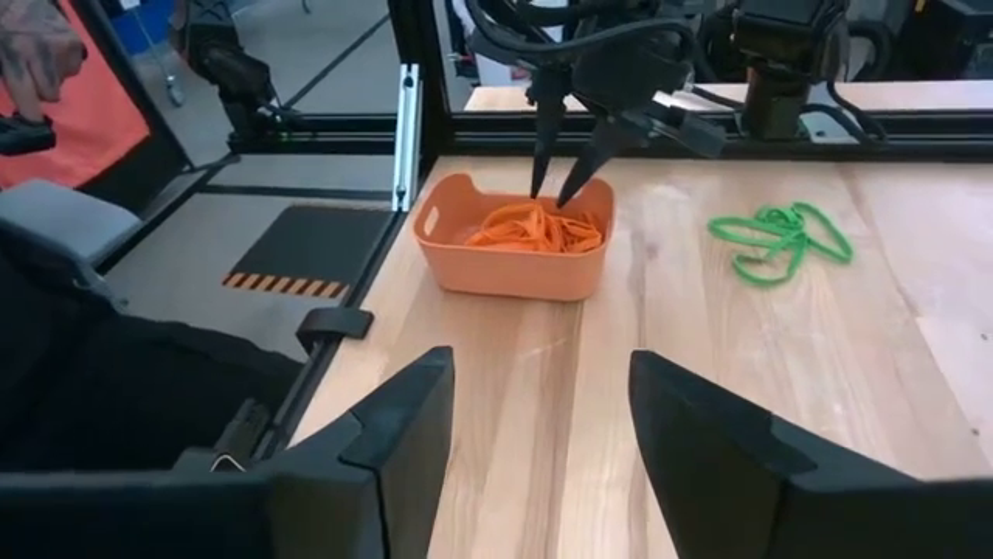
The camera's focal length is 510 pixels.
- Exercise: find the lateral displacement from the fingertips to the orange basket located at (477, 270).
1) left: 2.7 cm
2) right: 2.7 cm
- 1
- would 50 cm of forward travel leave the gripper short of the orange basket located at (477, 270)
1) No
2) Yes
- 1
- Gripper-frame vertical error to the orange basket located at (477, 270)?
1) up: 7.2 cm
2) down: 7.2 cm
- 2
